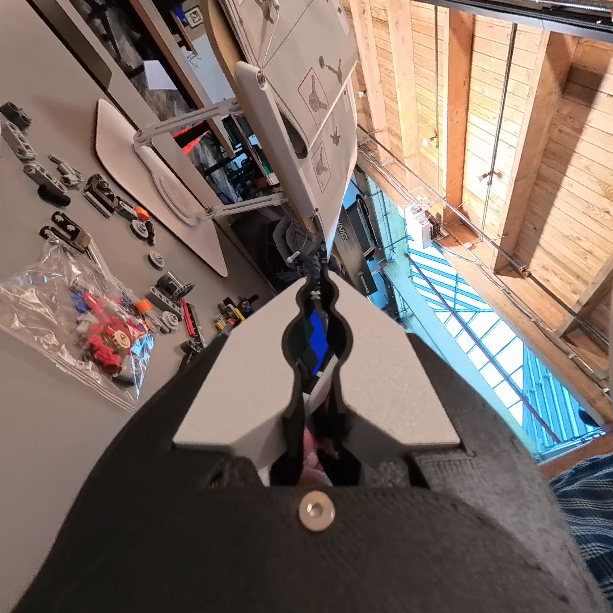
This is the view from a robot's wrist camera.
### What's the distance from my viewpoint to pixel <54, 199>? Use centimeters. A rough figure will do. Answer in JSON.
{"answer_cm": 21}

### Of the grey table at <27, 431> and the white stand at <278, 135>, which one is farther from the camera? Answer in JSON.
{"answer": "white stand"}

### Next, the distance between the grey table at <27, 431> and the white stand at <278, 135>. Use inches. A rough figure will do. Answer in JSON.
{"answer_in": 14}

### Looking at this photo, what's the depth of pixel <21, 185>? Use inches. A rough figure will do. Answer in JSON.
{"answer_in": 8}

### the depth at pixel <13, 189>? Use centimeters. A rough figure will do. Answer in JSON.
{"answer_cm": 19}

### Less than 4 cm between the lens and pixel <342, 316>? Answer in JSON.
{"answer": false}

